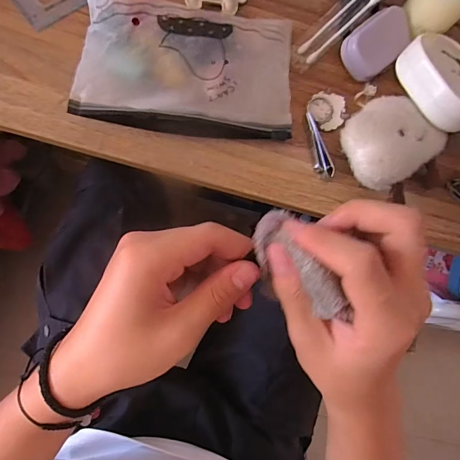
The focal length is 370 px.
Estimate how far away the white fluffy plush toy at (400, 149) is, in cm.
29.3
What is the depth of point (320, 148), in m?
0.30
